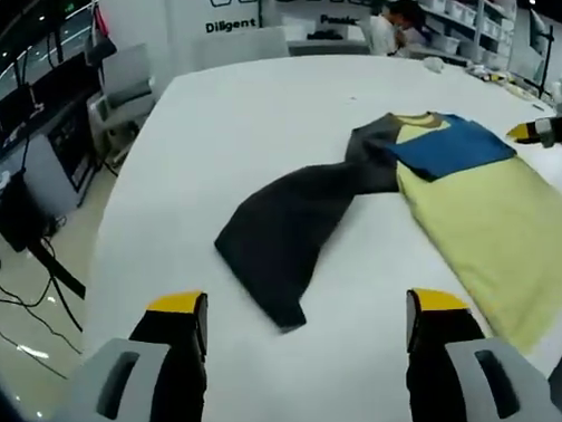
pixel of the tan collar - (420, 120)
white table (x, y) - (225, 133)
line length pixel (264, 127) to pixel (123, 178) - 10.1 in
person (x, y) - (398, 27)
